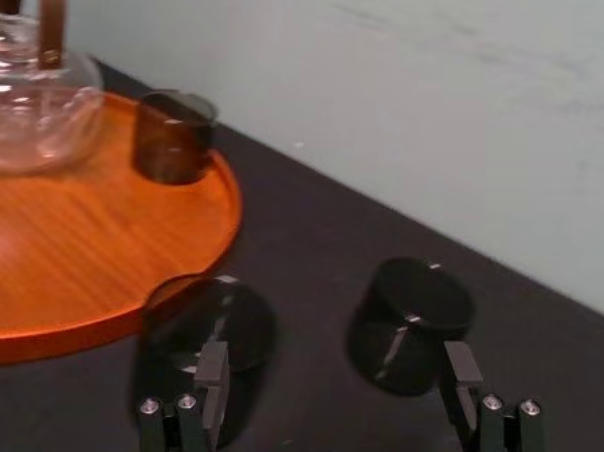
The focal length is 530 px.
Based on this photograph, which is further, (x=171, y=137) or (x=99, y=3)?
(x=99, y=3)

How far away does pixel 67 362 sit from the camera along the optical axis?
280 mm

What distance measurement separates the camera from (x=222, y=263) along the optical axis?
0.378 m

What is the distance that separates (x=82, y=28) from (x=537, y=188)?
569 mm

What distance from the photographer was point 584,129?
43.6cm

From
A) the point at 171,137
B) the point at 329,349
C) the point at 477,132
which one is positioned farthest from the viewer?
the point at 477,132

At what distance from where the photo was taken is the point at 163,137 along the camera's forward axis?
0.427 meters

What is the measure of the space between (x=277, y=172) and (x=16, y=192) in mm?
235

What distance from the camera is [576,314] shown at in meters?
0.459

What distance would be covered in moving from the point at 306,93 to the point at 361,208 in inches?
5.36

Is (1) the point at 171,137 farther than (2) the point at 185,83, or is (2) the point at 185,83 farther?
(2) the point at 185,83

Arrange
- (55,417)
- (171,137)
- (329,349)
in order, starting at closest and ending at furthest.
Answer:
1. (55,417)
2. (329,349)
3. (171,137)

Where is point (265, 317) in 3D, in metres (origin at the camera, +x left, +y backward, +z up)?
(0.019, -0.273, -0.046)

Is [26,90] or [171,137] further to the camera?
[171,137]

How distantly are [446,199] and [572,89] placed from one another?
0.151m

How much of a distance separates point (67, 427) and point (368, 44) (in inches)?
15.77

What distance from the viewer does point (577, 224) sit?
0.468 meters

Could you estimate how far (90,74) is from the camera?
0.414 m

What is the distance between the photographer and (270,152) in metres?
0.568

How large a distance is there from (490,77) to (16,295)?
0.400 meters

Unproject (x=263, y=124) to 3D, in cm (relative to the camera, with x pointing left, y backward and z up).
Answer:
(4.2, -58.4, 11.4)

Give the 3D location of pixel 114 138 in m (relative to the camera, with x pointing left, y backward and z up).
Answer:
(0.173, -0.489, 0.081)

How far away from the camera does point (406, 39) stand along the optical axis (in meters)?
0.478
